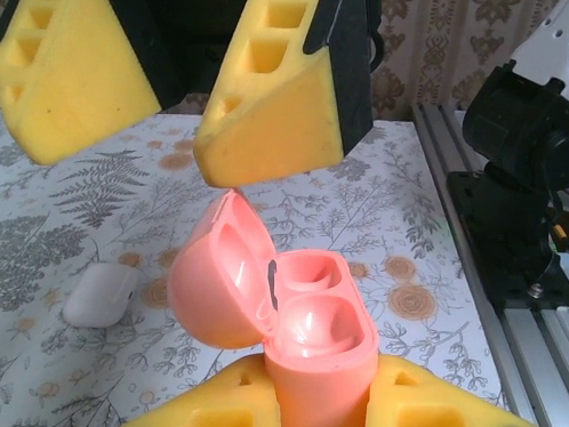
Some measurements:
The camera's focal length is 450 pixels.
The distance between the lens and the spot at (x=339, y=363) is 7.3 cm.
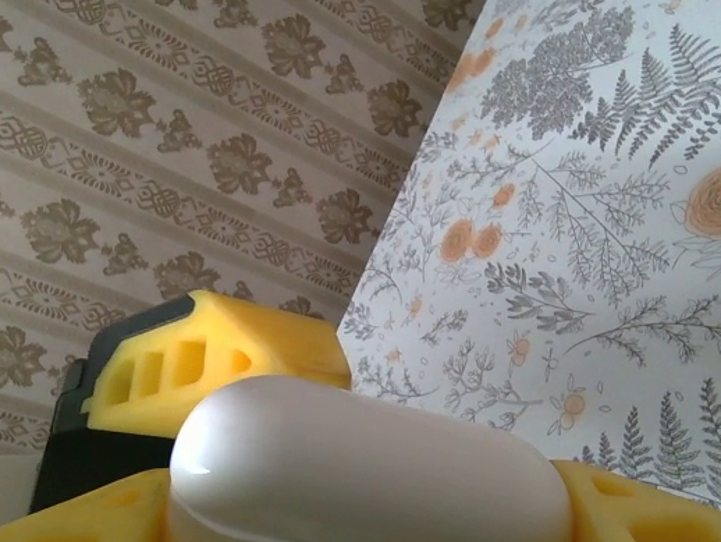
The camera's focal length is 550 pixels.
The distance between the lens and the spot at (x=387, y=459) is 7.0 cm.
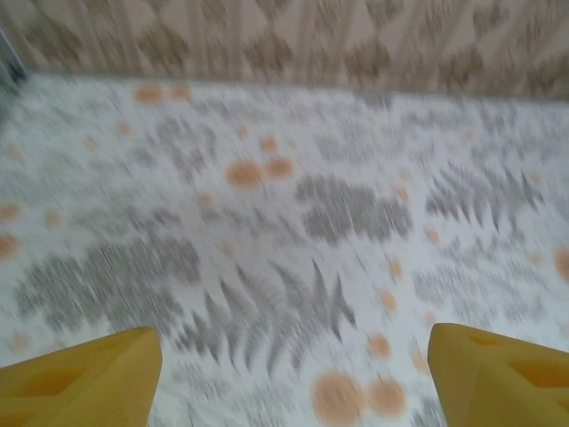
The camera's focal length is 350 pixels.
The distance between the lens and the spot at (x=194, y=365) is 27.8 cm.
